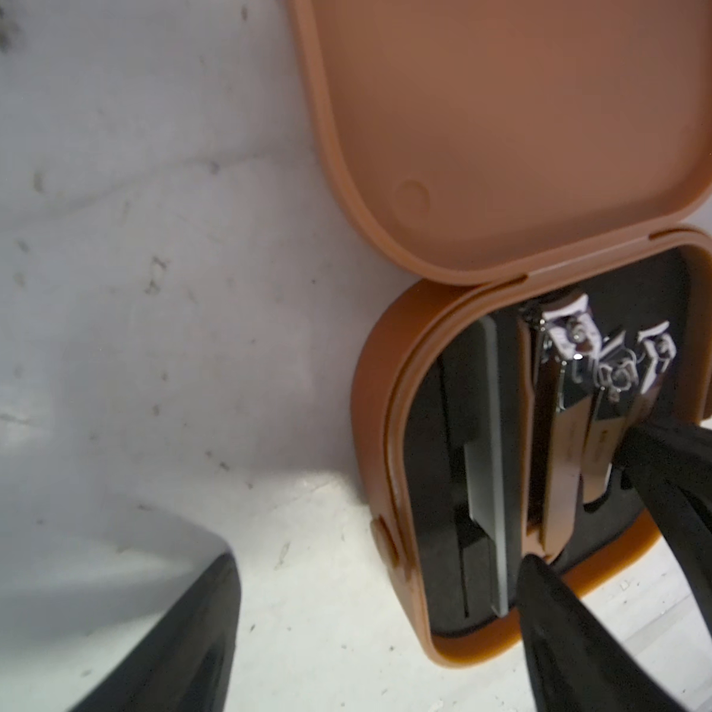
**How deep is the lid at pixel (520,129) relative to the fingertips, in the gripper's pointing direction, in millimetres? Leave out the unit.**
29

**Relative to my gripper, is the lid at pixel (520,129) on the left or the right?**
right

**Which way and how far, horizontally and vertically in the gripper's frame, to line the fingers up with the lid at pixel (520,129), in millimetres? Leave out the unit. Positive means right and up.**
[28, 89]

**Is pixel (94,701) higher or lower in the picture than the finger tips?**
lower

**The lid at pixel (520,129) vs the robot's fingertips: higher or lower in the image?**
higher

